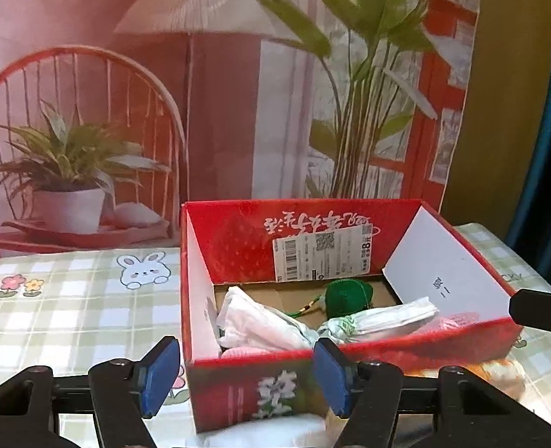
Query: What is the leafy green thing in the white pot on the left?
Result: A potted plant
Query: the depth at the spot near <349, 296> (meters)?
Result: 0.425 metres
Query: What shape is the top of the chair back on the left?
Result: Rounded, like an arch
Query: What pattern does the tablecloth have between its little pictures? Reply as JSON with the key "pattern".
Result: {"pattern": "checked"}
